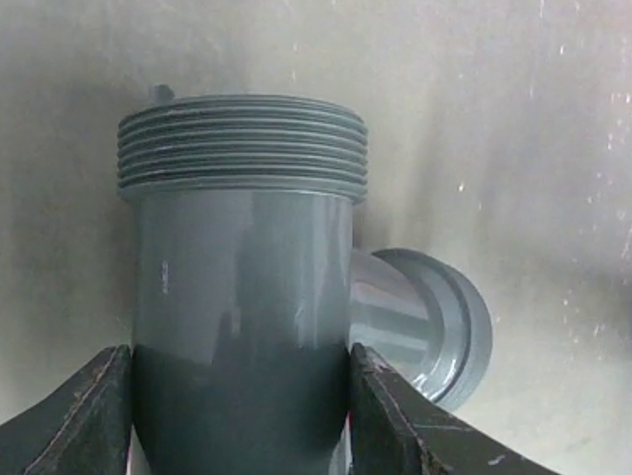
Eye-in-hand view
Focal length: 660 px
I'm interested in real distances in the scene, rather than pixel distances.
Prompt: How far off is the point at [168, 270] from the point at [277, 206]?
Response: 25mm.

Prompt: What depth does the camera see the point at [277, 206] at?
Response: 131mm.

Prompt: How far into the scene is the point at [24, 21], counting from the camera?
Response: 158mm.

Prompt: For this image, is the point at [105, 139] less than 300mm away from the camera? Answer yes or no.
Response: Yes.

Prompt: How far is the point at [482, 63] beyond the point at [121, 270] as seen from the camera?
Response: 82mm.

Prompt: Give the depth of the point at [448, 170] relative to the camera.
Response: 272mm.

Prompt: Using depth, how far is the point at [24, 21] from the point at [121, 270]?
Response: 71mm.

